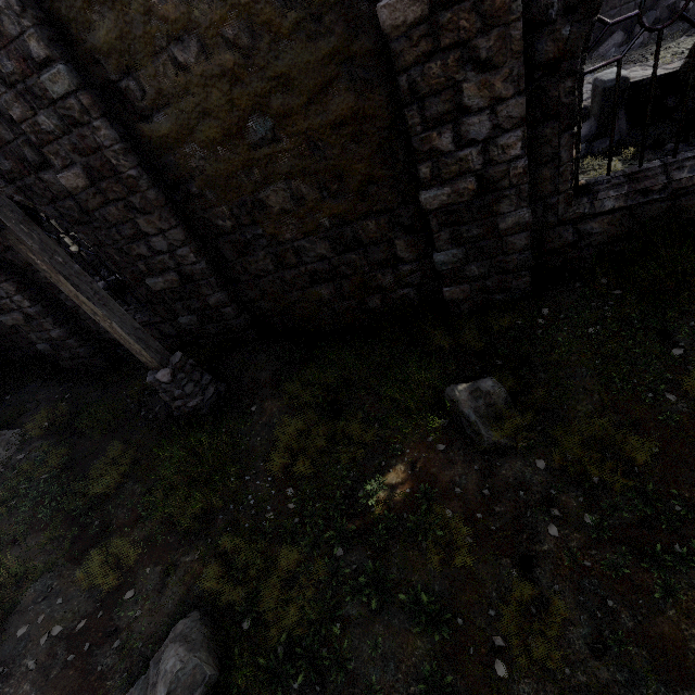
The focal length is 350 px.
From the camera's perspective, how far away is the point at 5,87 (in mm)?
4730

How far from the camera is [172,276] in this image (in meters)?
6.51

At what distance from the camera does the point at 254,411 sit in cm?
609

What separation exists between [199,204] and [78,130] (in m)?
1.76

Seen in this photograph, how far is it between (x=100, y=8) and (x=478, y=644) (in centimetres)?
826

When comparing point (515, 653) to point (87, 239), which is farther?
point (87, 239)

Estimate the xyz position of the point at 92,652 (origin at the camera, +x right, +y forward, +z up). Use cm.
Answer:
(-306, 417, -366)

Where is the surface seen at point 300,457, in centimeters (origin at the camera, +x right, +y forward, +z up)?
(-66, 487, -154)

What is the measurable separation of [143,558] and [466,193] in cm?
685

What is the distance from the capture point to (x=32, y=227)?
4.52 m

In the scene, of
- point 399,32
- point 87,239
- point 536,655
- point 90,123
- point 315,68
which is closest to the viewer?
point 536,655

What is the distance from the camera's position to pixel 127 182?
5.41 metres

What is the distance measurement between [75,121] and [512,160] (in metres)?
5.97

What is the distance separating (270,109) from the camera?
4.67 m

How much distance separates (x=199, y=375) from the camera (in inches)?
248

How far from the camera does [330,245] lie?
5.96 m

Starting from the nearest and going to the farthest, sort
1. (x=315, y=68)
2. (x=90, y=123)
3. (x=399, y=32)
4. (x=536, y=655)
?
1. (x=536, y=655)
2. (x=399, y=32)
3. (x=315, y=68)
4. (x=90, y=123)

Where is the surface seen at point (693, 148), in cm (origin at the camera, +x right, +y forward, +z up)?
(678, 681, 390)

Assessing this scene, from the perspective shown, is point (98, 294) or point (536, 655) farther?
point (98, 294)

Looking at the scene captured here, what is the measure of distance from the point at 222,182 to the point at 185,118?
912mm

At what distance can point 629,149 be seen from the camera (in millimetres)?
7379

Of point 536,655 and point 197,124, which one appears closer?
point 536,655

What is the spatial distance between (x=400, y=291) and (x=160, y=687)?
19.6 ft
